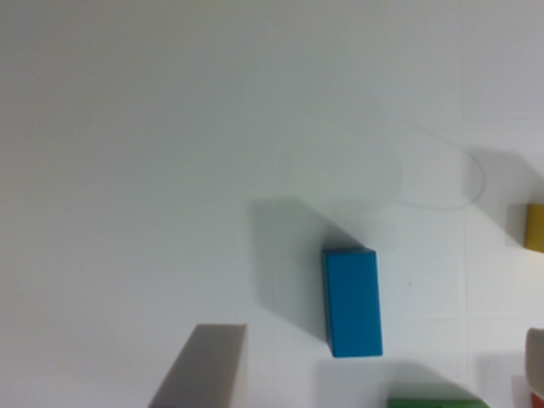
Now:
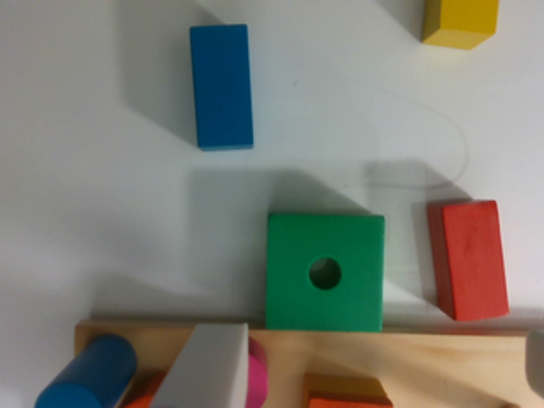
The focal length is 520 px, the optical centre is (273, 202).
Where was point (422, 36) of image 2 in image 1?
[525, 242]
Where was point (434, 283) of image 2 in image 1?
out of view
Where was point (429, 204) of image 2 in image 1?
[534, 393]
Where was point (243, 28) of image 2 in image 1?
[373, 254]
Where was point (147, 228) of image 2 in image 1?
out of view
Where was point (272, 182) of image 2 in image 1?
[391, 373]
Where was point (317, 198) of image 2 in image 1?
[432, 386]
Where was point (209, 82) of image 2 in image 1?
[344, 301]
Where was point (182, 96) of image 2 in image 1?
[310, 296]
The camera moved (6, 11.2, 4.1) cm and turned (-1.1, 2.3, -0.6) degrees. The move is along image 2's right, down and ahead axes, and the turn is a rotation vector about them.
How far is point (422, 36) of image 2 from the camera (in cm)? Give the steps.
In image 1: (525, 242)
Lens distortion: small
Without the rotation = (525, 242) rotated by (1.1, -2.3, 0.6) degrees = (499, 234)
Shift in y = 234 − 36 = 198 px
Pixels from centre = 234 − 202 = 32 px
Depth = (focal length × move down − pixels from centre × move ahead) / shift = (520 × 11.2 − 32 × 4.1) / 198 = (5824 − 131.2) / 198 = 5692.8 / 198 = 28.8 cm
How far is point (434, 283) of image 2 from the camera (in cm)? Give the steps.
In image 1: out of view, so can't triangulate
Depth ≈ 29.7 cm
